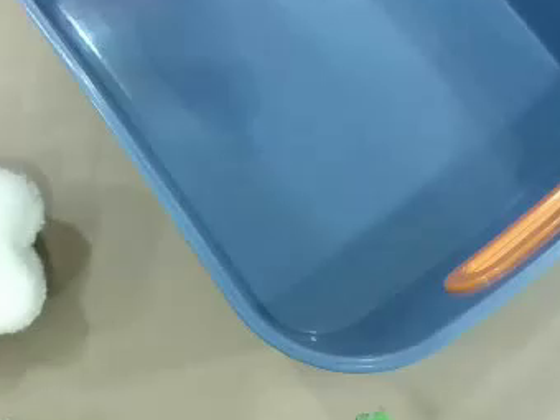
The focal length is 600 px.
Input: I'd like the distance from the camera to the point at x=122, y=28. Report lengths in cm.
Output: Approximately 25.6 centimeters.
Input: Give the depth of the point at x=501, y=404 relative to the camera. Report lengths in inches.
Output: Approximately 9.3 inches.
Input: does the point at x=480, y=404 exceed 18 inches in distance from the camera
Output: No.
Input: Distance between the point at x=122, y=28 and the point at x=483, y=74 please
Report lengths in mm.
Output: Approximately 163 millimeters.
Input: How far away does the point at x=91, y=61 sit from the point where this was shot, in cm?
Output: Approximately 25.2 centimeters.
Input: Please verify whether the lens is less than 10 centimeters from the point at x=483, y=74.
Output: No.
